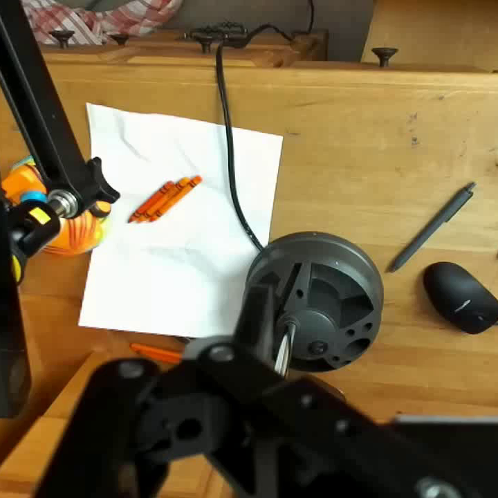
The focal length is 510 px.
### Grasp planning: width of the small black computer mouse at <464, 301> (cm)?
Around 5.7 cm.

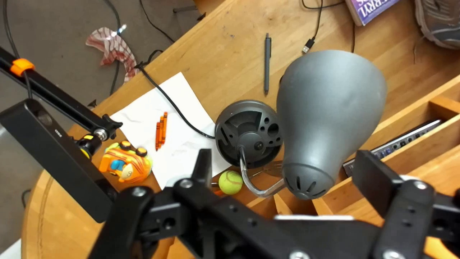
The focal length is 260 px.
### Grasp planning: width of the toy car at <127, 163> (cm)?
Around 11.9 cm.

